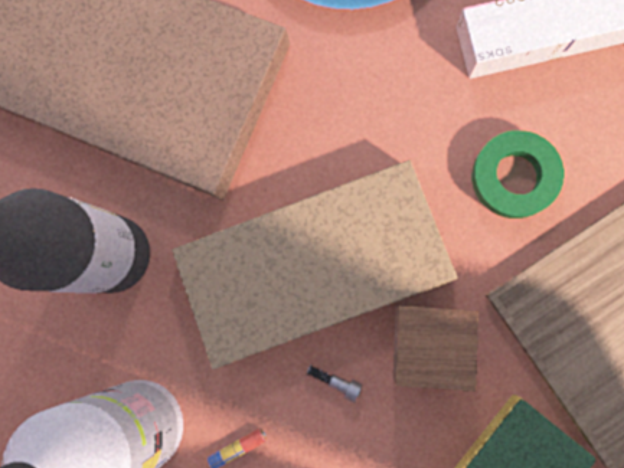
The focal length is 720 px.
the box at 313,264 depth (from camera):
51.2 cm
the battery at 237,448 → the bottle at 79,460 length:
16.5 cm
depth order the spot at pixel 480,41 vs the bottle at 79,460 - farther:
The spot at pixel 480,41
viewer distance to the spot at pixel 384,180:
51.4 cm
